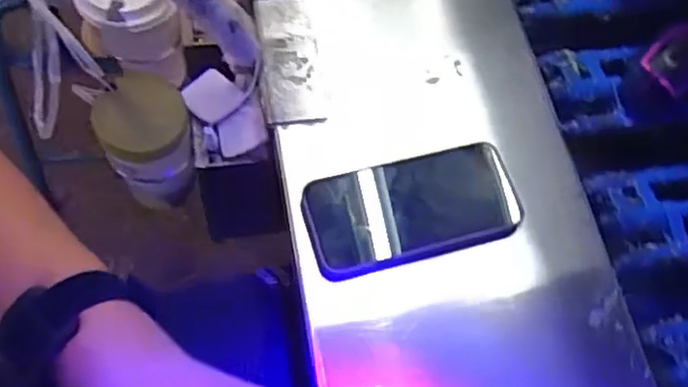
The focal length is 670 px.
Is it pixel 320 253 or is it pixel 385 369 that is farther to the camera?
pixel 385 369

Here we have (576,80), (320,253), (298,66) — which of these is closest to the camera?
(320,253)

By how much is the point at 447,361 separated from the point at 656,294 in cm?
21.6

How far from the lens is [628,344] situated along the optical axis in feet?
1.59

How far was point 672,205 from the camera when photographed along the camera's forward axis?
1.916 feet

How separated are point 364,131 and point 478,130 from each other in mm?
101

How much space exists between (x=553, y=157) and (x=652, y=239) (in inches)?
4.64

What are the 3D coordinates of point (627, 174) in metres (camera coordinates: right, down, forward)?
(0.264, -0.018, 0.598)

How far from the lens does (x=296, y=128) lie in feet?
1.82

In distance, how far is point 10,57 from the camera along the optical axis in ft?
3.37

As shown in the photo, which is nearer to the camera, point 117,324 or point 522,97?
point 117,324

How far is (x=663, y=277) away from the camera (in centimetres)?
55.6

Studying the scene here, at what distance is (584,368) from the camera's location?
0.54 meters

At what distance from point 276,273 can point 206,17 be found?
0.26 metres

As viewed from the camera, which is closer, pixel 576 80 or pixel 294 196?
pixel 294 196

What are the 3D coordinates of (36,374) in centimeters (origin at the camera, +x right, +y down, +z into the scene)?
(-13.2, 7.9, 30.3)

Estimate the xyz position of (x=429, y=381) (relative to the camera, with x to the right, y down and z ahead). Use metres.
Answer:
(0.089, 0.194, 0.676)

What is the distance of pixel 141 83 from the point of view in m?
0.61

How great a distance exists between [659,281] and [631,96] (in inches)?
7.47

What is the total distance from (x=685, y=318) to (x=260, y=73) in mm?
417

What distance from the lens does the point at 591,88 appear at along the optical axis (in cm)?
64.8

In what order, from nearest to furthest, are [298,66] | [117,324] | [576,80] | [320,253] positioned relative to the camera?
[117,324] < [320,253] < [298,66] < [576,80]

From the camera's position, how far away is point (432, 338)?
66.1 centimetres
